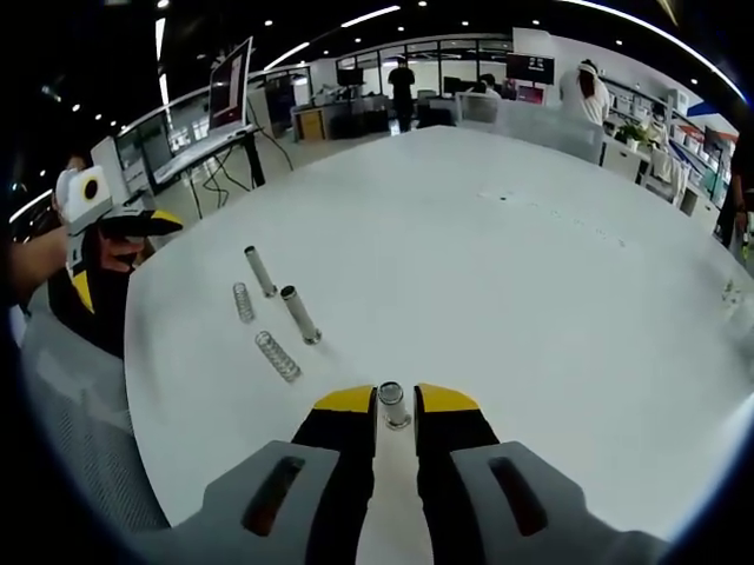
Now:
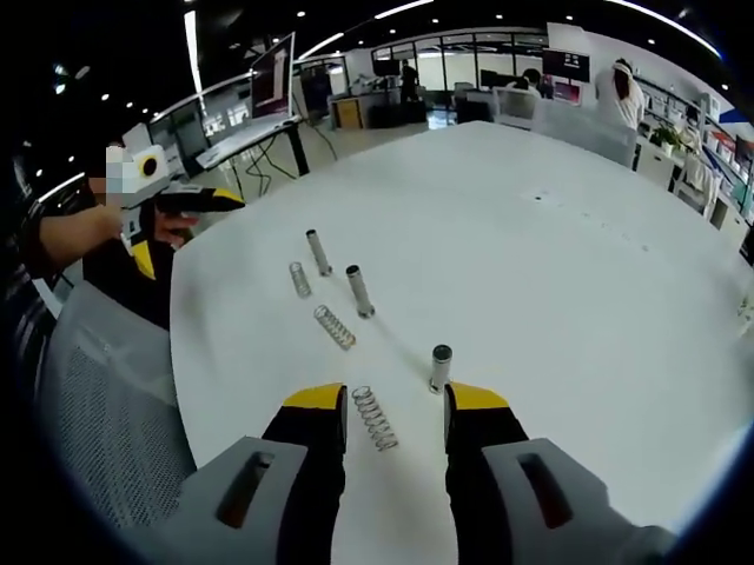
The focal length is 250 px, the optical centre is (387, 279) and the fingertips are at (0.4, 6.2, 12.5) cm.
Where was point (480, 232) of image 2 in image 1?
[439, 238]
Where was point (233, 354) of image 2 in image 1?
[180, 388]
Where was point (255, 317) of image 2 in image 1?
[199, 346]
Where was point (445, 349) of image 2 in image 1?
[394, 386]
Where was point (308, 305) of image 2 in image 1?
[251, 331]
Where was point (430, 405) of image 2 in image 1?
[389, 440]
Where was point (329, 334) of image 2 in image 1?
[272, 365]
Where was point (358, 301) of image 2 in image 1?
[300, 326]
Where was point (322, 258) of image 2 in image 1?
[265, 277]
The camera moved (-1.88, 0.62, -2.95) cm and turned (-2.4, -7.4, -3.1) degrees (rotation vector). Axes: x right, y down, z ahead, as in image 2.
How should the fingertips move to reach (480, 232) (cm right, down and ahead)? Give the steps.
In image 1: (439, 238)
Lens distortion: small
With the camera's turn undone = (439, 238) rotated by (2.4, 7.4, 3.1) degrees = (477, 229)
Parallax in x = 477 - 480 = -3 px, too small to triangulate
Estimated depth ≈ 30.7 cm
Right of the camera ≈ 12.1 cm
Down from the camera ≈ -6.1 cm
From the fingertips = (right, down, depth) - fingertips = (12.1, -6.1, 30.7) - (0.4, 6.2, 12.5) = (11.7, -12.3, 18.2) cm
Would the fingertips close on that exact spot? no
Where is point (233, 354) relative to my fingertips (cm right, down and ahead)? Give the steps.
In image 1: (180, 388)
Lens distortion: too large to triangulate
Estimated depth ≈ 22.0 cm
Right of the camera ≈ -16.2 cm
Down from the camera ≈ 8.0 cm
From the fingertips = (right, down, depth) - fingertips = (-16.2, 8.0, 22.0) - (0.4, 6.2, 12.5) = (-16.6, 1.8, 9.5) cm
Would the fingertips close on that exact spot? no
